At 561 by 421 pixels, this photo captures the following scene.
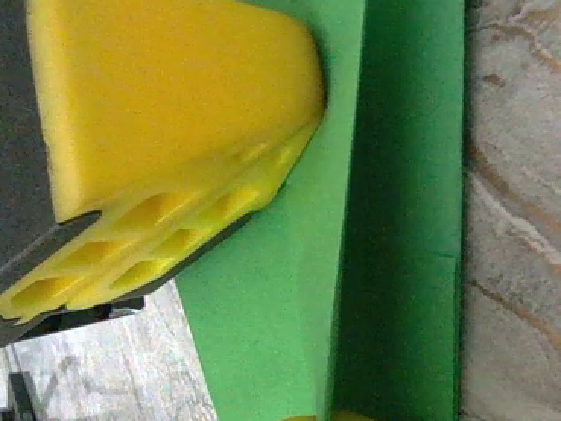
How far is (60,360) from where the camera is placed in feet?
1.147

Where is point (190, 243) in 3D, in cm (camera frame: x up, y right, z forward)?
(-0.6, -1.7, 11.2)

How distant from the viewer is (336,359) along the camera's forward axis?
0.331 feet

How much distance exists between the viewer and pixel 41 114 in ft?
0.249

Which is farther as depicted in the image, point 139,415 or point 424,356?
point 139,415

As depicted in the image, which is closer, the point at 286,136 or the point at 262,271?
the point at 286,136

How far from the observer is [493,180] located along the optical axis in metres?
0.077

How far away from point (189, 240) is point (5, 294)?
3.4cm

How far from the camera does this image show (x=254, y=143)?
83 millimetres

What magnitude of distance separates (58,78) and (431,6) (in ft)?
0.165

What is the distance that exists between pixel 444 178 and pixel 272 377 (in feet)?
0.201

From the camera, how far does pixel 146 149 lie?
0.077 metres

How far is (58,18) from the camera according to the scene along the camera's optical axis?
7.6 centimetres

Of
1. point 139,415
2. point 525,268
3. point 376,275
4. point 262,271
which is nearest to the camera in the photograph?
point 525,268

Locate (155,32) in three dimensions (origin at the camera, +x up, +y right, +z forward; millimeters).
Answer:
(23, -16, 79)

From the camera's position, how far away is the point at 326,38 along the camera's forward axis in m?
0.091

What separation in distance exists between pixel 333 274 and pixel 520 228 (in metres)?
0.033

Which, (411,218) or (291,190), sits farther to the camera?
(291,190)

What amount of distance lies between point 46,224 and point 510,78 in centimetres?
6.1

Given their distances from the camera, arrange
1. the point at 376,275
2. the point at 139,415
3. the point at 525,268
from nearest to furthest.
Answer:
the point at 525,268
the point at 376,275
the point at 139,415

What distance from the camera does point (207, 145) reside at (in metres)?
0.079

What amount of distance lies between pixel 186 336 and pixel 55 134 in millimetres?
109

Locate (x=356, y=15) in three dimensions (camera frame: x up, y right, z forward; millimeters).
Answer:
(28, 11, 84)
